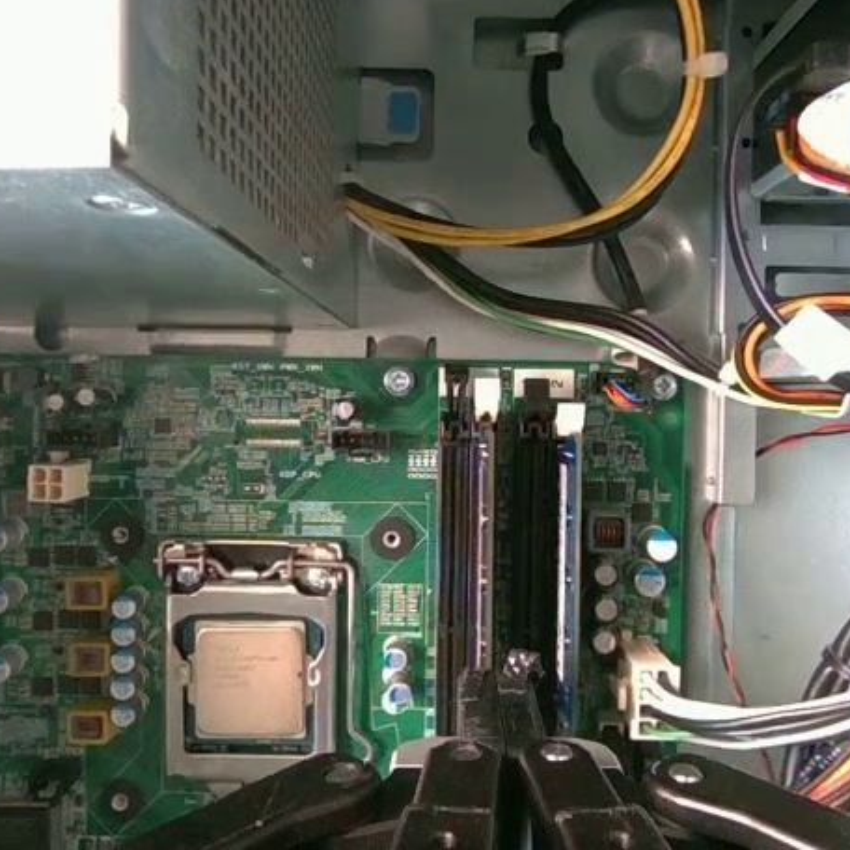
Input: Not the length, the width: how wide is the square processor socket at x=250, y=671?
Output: It's about 3.1 centimeters across.
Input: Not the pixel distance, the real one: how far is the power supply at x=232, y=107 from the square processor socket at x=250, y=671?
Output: roughly 15.4 centimeters
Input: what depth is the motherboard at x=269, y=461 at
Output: Somewhere near 20.3 centimeters.
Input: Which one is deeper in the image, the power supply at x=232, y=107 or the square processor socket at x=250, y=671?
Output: Probably the square processor socket.
